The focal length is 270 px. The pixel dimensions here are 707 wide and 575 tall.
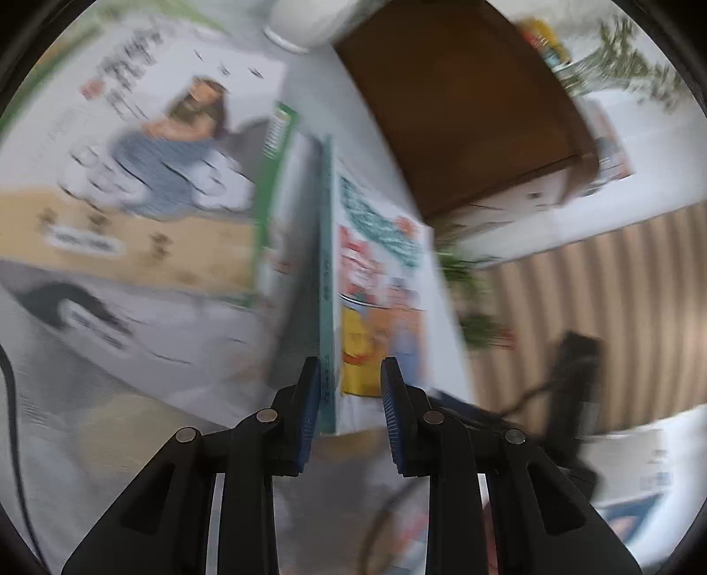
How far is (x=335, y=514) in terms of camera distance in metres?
0.148

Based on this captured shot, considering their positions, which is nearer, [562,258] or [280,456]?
[280,456]

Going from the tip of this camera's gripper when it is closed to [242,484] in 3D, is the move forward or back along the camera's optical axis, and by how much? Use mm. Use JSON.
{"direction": "back", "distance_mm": 81}

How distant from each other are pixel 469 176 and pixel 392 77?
17.8 centimetres

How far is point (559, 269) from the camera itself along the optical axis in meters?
1.147

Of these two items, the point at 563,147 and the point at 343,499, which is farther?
the point at 563,147

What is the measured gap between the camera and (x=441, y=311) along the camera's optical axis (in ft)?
1.002

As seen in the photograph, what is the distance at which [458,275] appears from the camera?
1.547m

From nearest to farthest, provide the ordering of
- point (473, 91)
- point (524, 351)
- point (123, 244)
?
point (123, 244) → point (473, 91) → point (524, 351)

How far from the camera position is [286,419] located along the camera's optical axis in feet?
0.260

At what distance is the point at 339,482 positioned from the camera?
0.159m

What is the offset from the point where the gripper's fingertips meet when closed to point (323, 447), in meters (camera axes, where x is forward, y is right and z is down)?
(0.027, -0.018, 0.065)

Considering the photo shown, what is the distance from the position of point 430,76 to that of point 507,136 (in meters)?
0.127

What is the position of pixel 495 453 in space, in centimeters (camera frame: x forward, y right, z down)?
(6.0, 4.1, 4.5)

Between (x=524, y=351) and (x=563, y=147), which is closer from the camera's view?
(x=563, y=147)

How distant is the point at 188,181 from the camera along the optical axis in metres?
0.111

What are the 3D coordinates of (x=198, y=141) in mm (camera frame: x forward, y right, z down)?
(116, -85, -85)

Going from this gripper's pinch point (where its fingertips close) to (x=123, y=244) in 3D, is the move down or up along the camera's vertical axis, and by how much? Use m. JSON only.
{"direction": "up", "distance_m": 0.057}

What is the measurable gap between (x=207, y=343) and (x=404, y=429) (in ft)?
0.346

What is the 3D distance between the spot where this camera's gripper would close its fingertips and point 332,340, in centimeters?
1.7

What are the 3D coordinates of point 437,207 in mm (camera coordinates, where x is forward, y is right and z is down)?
(320, 109, -111)

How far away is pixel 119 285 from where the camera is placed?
0.092 meters

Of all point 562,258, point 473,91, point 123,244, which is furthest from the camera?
point 562,258

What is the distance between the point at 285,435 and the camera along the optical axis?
73 mm

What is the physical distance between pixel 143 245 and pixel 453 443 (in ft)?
0.469

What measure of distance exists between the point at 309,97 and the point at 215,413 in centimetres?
29.5

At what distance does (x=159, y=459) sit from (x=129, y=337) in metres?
0.074
